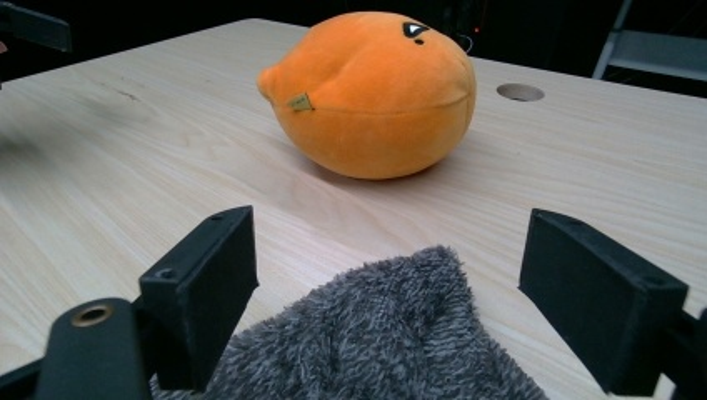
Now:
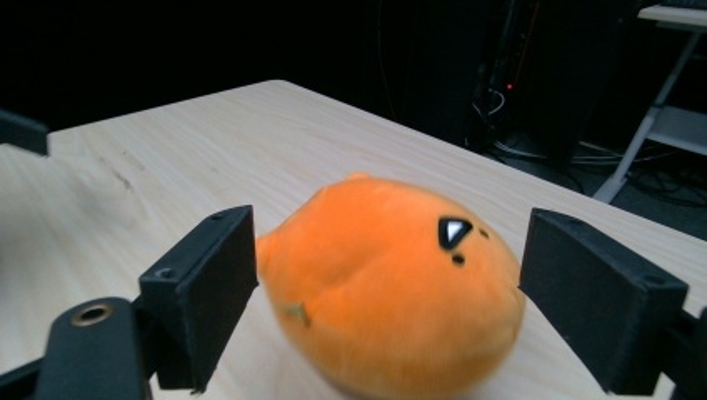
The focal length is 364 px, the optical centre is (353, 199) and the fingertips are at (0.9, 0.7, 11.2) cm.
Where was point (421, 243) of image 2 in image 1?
[390, 35]
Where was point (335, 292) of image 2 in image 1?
[330, 82]
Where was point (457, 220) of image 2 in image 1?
[417, 25]
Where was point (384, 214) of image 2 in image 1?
[361, 23]
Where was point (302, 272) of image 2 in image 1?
[304, 75]
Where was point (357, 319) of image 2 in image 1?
[348, 93]
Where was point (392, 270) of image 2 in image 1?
[371, 55]
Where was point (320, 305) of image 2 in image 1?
[320, 94]
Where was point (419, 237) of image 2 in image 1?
[388, 32]
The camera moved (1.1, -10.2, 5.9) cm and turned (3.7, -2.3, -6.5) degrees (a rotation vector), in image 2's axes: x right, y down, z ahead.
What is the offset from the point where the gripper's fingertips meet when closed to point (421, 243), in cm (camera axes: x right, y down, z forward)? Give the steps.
In image 1: (390, 35)
Lens distortion: small
Without the rotation = (390, 35) rotated by (-3.7, 2.3, 6.5) degrees = (420, 68)
Disparity in y = 68 - 243 = -175 px
Pixels from centre = 68 - 199 = -131 px
Depth = (focal length * move down - pixels from centre * move ahead) / disparity = (364 * (-10.2) - (-131) * 5.9) / (-175) = (-3712.8 - (-772.9)) / (-175) = -2939.9 / (-175) = 16.8 cm
Right of the camera = (x - centre x) * depth / focal length = (421 - 353) * 16.8 / 364 = 3.1 cm
Down from the camera = (y - centre y) * depth / focal length = (243 - 199) * 16.8 / 364 = 2.0 cm
Offset = (right, down, depth) - fingertips = (3.1, 2.0, 16.8) - (0.9, 0.7, 11.2) = (2.2, 1.3, 5.6) cm
Between the fingers? no
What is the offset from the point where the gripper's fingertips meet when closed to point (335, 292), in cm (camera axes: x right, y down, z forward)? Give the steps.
In image 1: (330, 82)
Lens distortion: small
Without the rotation = (330, 82) rotated by (-3.7, 2.3, 6.5) degrees = (357, 107)
Disparity in y = 107 - 292 = -185 px
Pixels from centre = 107 - 199 = -92 px
Depth = (focal length * move down - pixels from centre * move ahead) / disparity = (364 * (-10.2) - (-92) * 5.9) / (-185) = (-3712.8 - (-542.8)) / (-185) = -3170 / (-185) = 17.1 cm
Right of the camera = (x - centre x) * depth / focal length = (335 - 353) * 17.1 / 364 = -0.8 cm
Down from the camera = (y - centre y) * depth / focal length = (292 - 199) * 17.1 / 364 = 4.4 cm
Offset = (right, down, depth) - fingertips = (-0.8, 4.4, 17.1) - (0.9, 0.7, 11.2) = (-1.7, 3.7, 5.9) cm
Between the fingers? no
